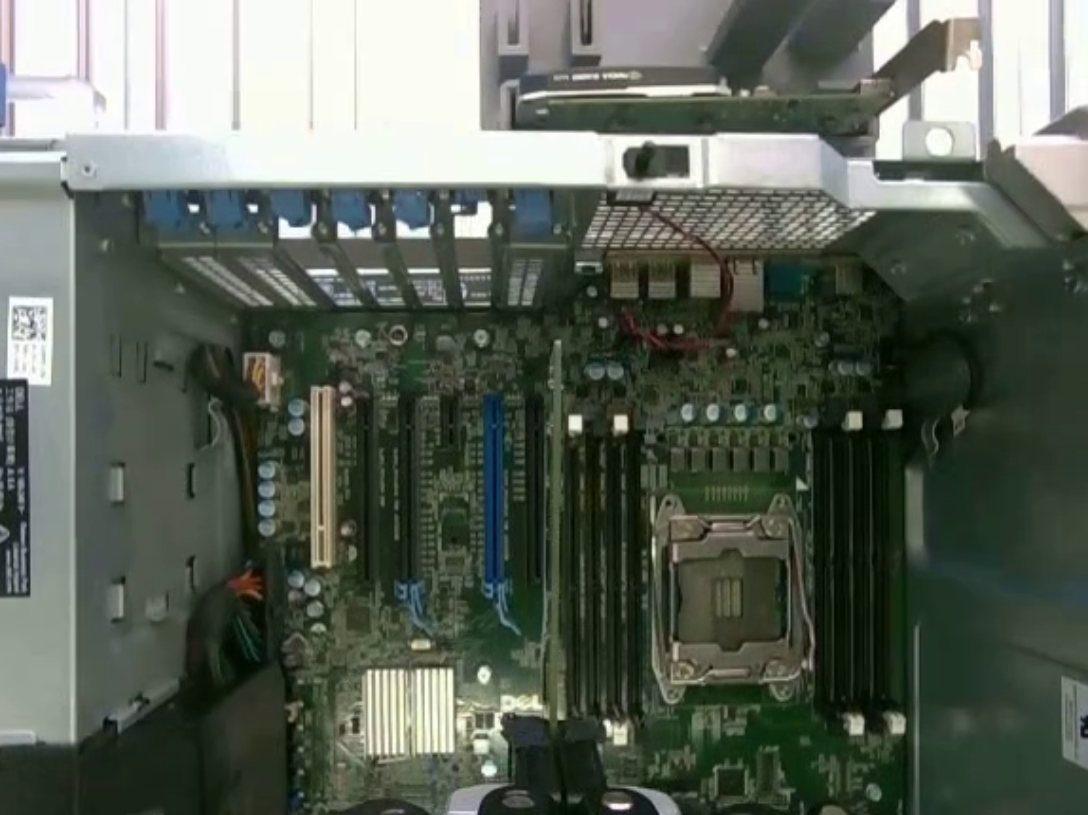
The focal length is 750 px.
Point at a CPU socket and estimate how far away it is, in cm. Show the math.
Pixel: (728, 592)
Endpoints: (731, 516), (731, 683)
Span in pixels = 683 - 516 = 167 px
Actual span: about 8.2 cm
Distance from the camera = focal length * actual span / span in pixels = 750 * 8.2 / 167 = 36.8 cm
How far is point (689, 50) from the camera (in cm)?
38.6
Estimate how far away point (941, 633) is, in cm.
34.8
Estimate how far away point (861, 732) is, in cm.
35.5
